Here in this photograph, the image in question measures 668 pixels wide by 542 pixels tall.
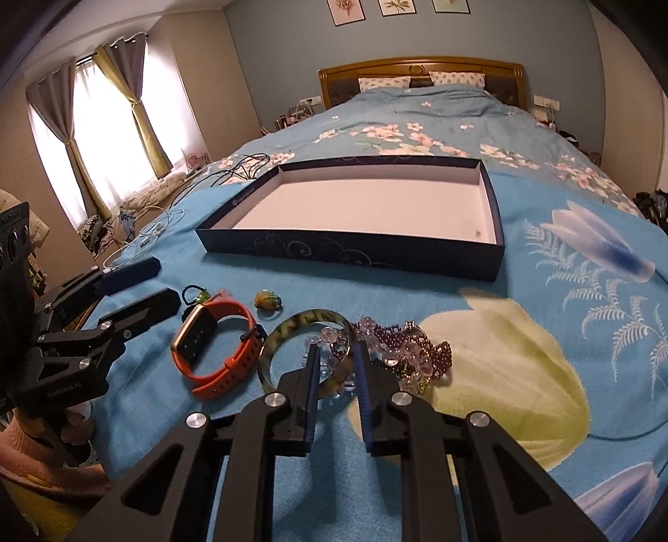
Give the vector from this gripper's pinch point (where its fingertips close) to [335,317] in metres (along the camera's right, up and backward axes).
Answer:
(-0.001, 0.020, -0.023)

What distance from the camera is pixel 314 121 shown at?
1305mm

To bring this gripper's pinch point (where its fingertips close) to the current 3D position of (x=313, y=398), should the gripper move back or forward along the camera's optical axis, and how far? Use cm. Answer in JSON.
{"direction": "back", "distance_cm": 4.7}

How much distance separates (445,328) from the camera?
0.465 feet

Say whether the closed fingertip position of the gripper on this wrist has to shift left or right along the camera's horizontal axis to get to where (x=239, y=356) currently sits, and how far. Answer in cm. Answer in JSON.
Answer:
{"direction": "left", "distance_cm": 5.8}

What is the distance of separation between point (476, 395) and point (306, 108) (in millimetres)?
2757

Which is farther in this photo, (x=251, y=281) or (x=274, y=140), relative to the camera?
(x=274, y=140)

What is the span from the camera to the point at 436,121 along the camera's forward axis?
850 mm

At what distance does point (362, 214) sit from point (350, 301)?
116 millimetres

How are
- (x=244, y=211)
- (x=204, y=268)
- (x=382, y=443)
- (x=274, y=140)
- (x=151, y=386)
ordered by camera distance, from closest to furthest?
(x=382, y=443)
(x=151, y=386)
(x=204, y=268)
(x=244, y=211)
(x=274, y=140)

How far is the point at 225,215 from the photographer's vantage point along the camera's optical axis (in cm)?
29.0

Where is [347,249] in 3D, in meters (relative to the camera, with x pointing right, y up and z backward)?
(0.009, 0.029, -0.189)

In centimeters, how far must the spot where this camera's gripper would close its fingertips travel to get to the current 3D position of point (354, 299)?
5.6

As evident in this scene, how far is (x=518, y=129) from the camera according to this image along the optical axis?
2.499 ft

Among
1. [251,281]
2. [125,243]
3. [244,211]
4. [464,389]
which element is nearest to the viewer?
[464,389]

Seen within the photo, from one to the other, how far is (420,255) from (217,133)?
2.708 meters

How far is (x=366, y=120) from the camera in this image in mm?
817

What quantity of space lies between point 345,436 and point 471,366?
76 mm

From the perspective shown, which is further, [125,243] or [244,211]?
[125,243]

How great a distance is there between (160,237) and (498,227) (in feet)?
1.525

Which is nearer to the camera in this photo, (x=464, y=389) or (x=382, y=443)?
(x=382, y=443)

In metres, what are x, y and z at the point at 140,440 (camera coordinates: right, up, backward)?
(-0.140, -0.109, -0.118)

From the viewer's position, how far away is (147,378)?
15.7cm

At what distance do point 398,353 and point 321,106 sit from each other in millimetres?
2656

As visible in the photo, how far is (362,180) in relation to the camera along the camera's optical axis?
31.4 cm

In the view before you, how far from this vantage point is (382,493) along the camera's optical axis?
0.087 metres

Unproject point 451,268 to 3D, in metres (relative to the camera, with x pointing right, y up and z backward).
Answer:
(0.080, 0.014, -0.163)
